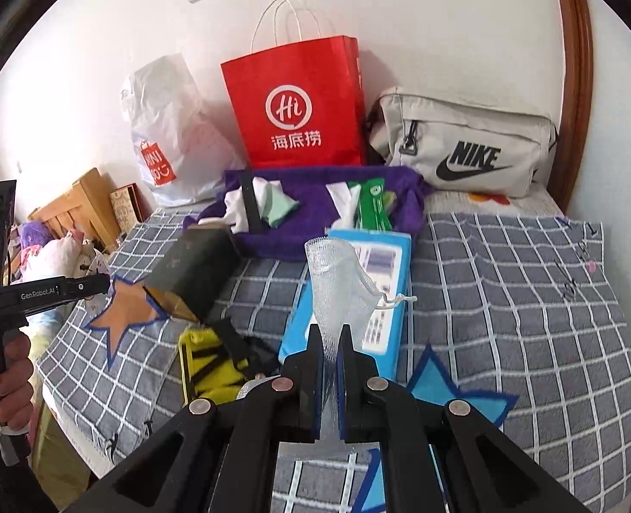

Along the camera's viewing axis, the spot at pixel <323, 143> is 44.3 cm out.
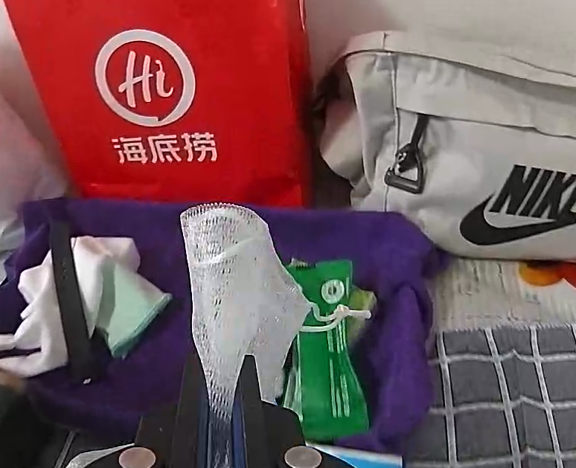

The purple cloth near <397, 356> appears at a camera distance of 27.8 cm.
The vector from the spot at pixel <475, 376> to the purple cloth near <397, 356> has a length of 6.6 cm.
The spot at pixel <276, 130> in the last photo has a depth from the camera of 35.4 cm.
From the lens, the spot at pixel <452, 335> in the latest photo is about 31.7 cm away.
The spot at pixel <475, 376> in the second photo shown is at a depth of 29.0 cm.
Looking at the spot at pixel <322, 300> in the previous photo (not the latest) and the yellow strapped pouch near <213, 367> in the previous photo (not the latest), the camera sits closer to the spot at pixel <322, 300> in the previous photo (not the latest).
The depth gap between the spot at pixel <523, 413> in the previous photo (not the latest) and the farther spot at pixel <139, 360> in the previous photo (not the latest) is 11.5 cm.
